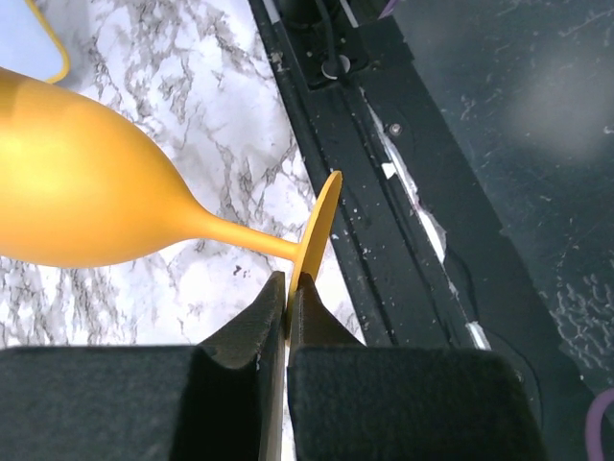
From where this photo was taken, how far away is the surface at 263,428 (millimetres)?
about 61 mm
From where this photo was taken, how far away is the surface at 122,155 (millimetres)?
about 149 mm
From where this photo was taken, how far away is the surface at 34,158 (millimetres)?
about 139 mm
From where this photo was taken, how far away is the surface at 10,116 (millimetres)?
about 142 mm
